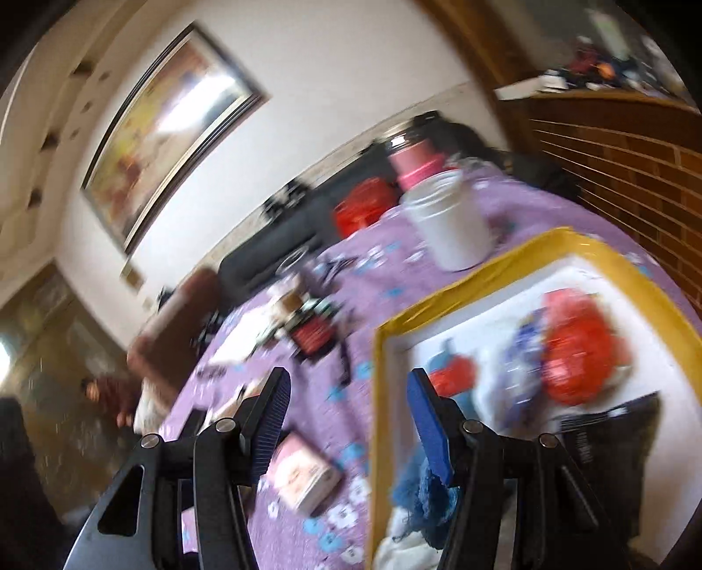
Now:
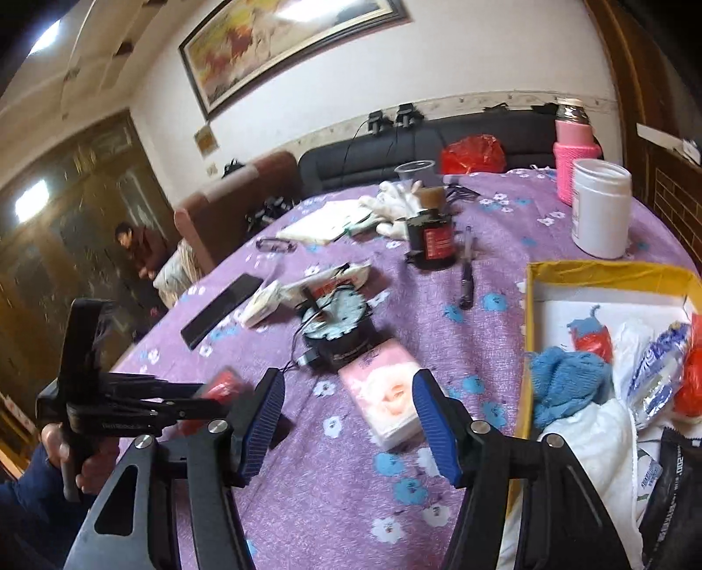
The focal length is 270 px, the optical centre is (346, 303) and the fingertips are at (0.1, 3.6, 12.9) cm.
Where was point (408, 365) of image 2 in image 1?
[300, 451]
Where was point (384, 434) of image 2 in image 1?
[294, 508]
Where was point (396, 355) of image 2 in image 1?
[292, 446]
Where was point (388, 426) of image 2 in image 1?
[295, 501]
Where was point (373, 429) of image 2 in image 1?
[289, 505]
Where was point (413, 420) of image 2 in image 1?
[313, 488]
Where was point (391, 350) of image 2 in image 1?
[289, 444]
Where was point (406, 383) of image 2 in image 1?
[300, 467]
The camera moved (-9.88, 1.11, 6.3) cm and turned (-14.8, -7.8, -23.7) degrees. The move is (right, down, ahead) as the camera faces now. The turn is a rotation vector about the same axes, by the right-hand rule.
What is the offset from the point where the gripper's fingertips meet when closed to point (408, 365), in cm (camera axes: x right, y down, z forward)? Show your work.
Same point in image 1: (300, 451)
Lens distortion: too large to triangulate
Depth ≈ 19.4 cm
Right of the camera ≈ 4.6 cm
Down from the camera ≈ 4.6 cm
Offset = (right, down, depth) - fingertips = (4.6, 4.6, 19.4) - (0.1, 3.6, 12.9) = (4.5, 1.0, 6.5) cm
Between the fingers? no
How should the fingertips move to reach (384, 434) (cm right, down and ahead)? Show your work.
Same point in image 1: (294, 508)
Lens distortion: too large to triangulate
Depth ≈ 16.0 cm
Right of the camera ≈ 2.5 cm
Down from the camera ≈ 8.6 cm
Offset = (right, down, depth) - fingertips = (2.5, 8.6, 16.0) - (0.1, 3.6, 12.9) = (2.4, 5.0, 3.1) cm
Between the fingers? no
